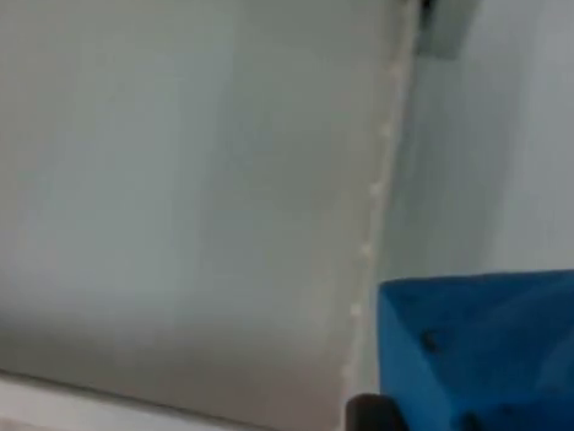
Query: distance from camera to the surface at 37,104, in millimeters? Format: JSON
Result: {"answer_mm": 333}
Query: Say the depth of the surface at 379,74. (Unit: millimeters) Format: JSON
Result: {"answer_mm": 329}
Query: What's the z-distance of the surface at 499,34 from the camera, in millimeters? Format: JSON
Result: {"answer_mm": 331}
